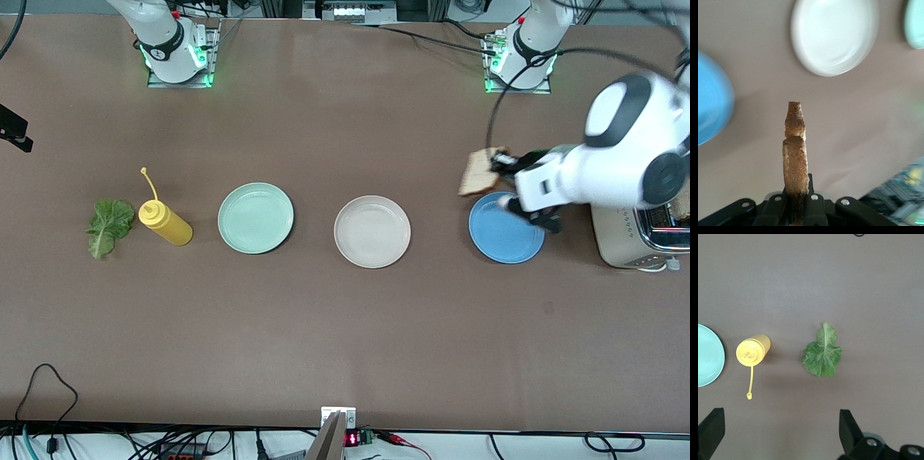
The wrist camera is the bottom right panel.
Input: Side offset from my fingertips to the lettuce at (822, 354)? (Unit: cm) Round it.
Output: 9 cm right
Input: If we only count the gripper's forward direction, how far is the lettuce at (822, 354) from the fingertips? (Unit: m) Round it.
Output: around 0.43 m
